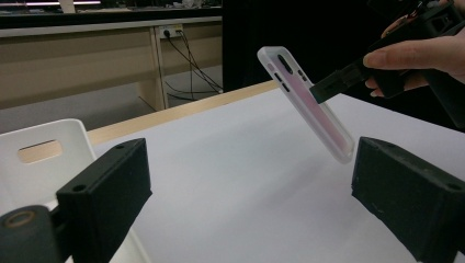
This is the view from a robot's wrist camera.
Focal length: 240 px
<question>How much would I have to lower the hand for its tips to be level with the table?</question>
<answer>17.2 centimeters.</answer>
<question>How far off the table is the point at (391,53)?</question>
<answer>19.1 centimeters.</answer>
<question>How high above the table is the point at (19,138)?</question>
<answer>9.2 centimeters.</answer>
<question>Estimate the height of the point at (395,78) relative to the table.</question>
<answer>16.2 centimeters.</answer>
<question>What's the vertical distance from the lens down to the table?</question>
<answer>23.8 centimeters.</answer>
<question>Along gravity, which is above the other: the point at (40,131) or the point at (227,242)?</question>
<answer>The point at (40,131).</answer>
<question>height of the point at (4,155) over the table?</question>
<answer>7.8 centimeters.</answer>
